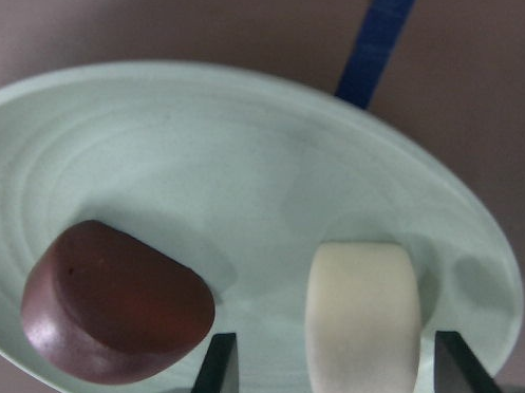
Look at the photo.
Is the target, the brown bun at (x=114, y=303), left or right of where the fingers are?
left
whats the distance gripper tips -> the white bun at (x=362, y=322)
2.2 centimeters
